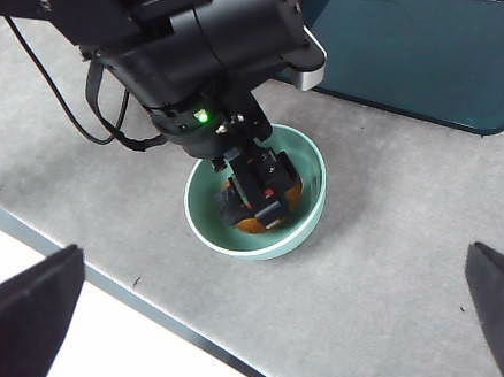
Need the left-right offset of the dark green plate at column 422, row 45 wrt the fingertips.
Right: 146 mm

Please estimate how far the dark green plate lies ahead of the gripper tips along its pointing axis.
408 mm

